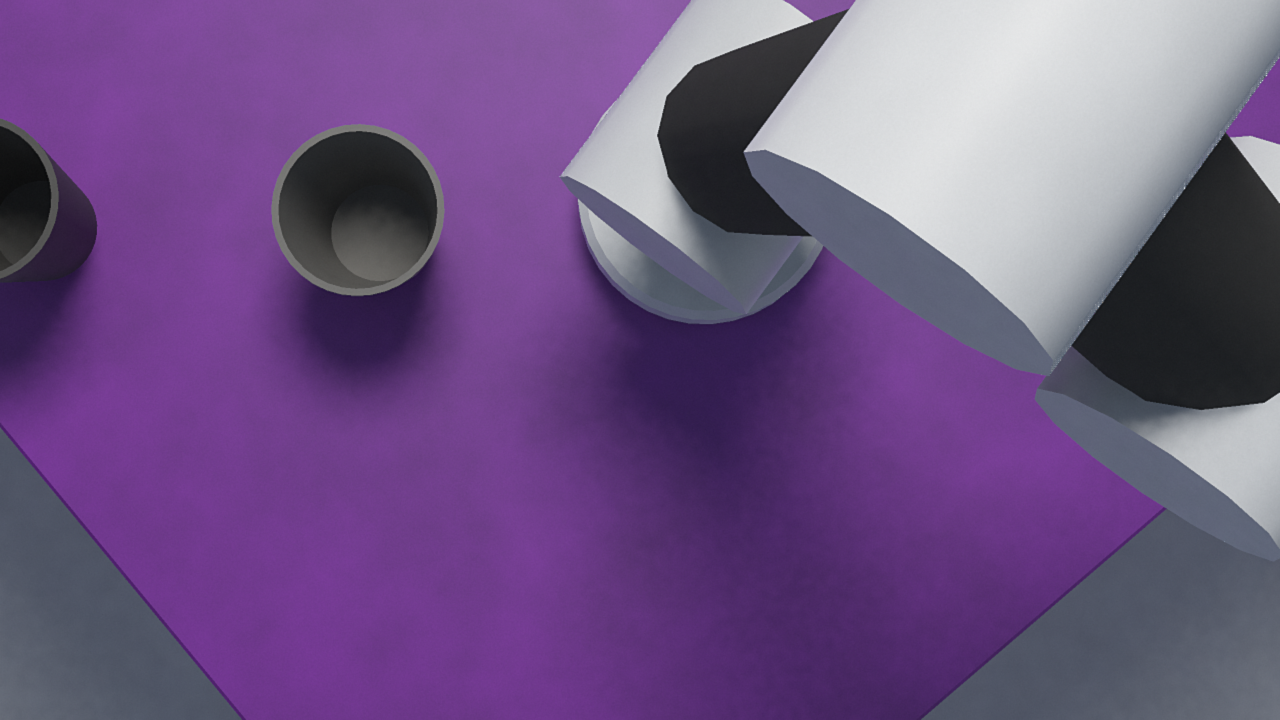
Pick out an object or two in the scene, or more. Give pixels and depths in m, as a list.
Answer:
- cup [358,210]: 0.907 m

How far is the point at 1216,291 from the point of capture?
499mm

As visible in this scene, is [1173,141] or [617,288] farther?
[617,288]

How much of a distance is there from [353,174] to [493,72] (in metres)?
0.09

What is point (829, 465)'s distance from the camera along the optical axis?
910 millimetres

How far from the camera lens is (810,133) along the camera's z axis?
1.424ft

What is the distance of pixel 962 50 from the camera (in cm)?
42.3

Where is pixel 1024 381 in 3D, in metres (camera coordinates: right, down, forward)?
(0.186, 0.010, 0.915)

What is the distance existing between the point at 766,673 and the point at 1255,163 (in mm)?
409

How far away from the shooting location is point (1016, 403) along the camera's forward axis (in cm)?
91.4

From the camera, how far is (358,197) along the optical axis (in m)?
0.91

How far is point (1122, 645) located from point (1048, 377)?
4.229 feet

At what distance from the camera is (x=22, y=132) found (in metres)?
0.80

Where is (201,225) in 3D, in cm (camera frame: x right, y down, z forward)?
(-21.1, -6.5, 90.8)

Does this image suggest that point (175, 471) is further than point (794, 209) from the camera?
Yes

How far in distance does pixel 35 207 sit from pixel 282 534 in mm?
196

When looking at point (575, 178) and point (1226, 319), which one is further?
point (575, 178)

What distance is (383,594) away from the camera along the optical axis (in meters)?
0.90
